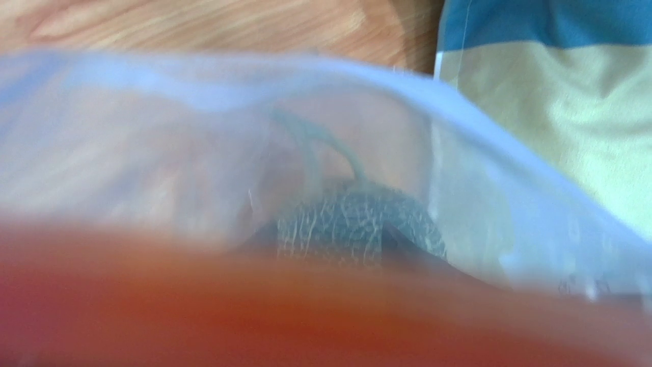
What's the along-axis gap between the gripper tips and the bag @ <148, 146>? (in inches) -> 2.8 inches
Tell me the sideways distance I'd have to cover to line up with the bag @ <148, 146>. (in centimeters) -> Left: 11.5 centimeters
